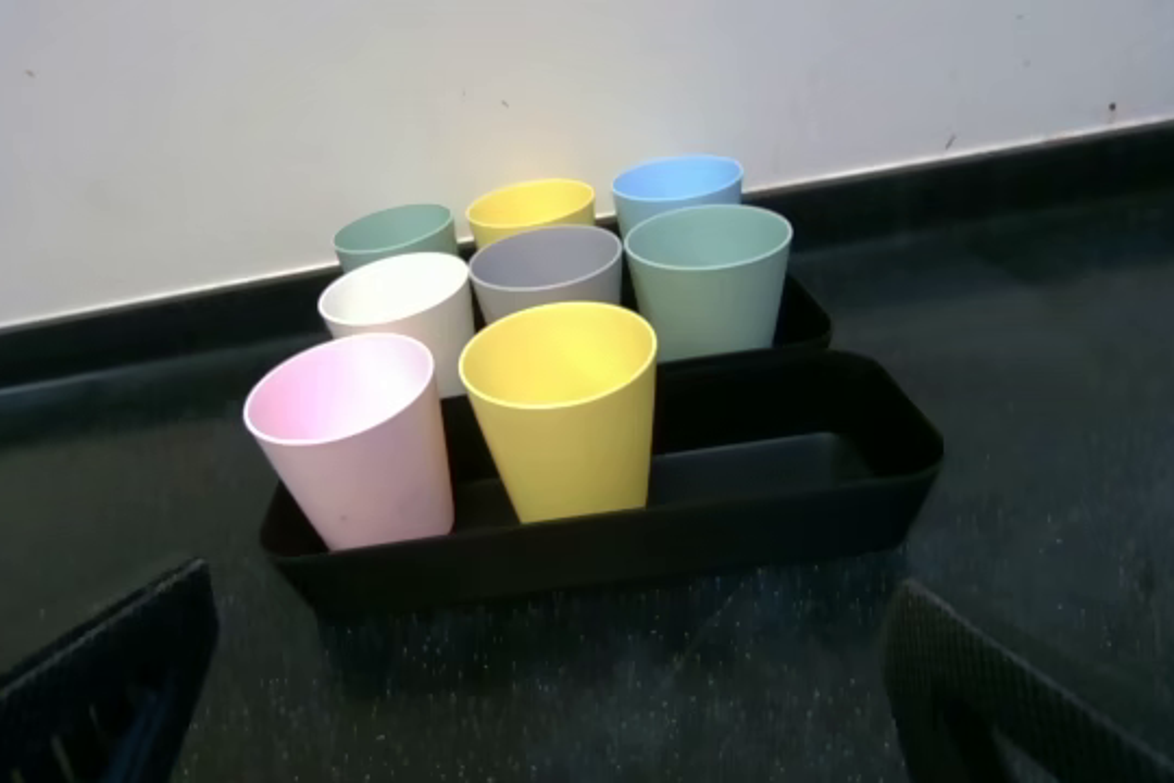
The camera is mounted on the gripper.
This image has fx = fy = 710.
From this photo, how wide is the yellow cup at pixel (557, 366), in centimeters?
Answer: Roughly 6.3 cm.
